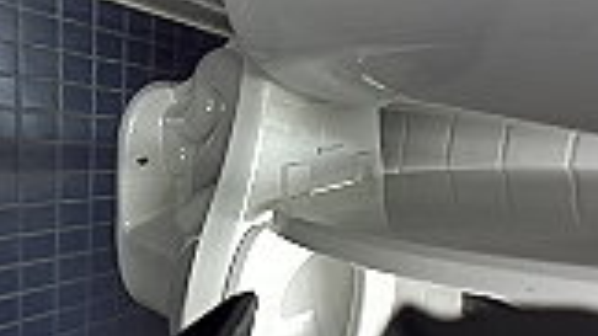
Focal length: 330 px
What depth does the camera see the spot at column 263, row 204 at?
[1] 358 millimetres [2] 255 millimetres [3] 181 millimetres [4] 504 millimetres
[1]
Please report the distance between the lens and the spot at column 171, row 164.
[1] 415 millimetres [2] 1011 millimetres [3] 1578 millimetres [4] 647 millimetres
[4]
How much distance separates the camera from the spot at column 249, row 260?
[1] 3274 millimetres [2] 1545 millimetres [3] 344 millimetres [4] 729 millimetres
[3]
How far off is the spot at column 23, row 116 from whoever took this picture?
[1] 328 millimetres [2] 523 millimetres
[2]
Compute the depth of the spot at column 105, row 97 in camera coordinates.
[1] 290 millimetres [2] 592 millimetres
[2]
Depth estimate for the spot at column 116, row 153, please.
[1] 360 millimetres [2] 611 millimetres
[2]
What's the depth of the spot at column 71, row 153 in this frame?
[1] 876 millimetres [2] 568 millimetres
[2]
